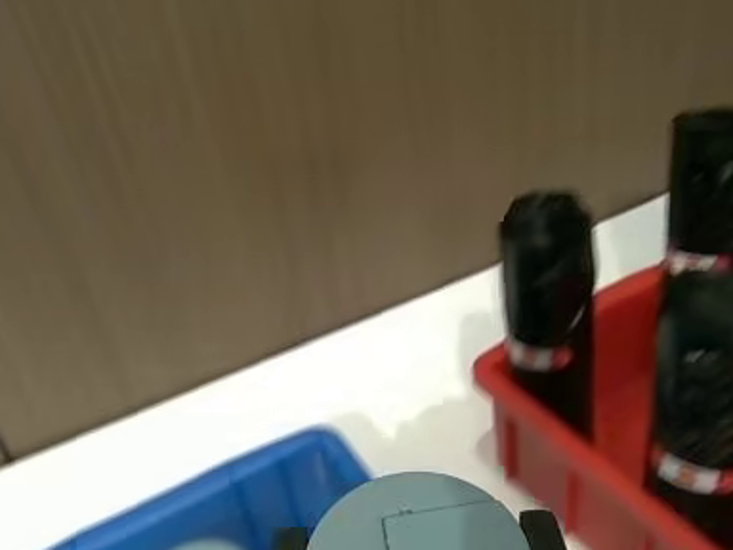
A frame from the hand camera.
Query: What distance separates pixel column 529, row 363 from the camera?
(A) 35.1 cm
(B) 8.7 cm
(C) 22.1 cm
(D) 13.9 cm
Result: A
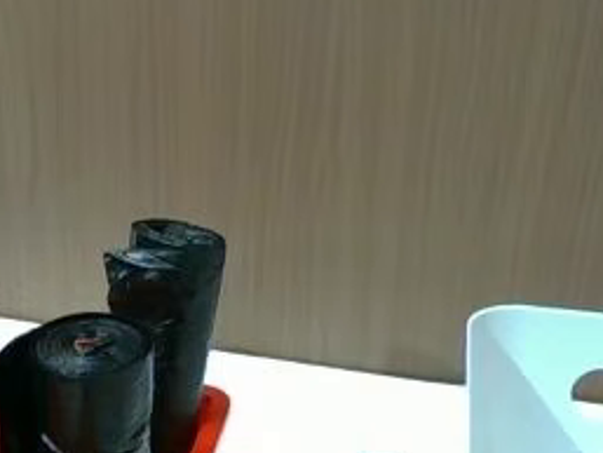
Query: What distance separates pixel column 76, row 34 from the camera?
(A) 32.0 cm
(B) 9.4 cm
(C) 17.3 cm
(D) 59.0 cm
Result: D
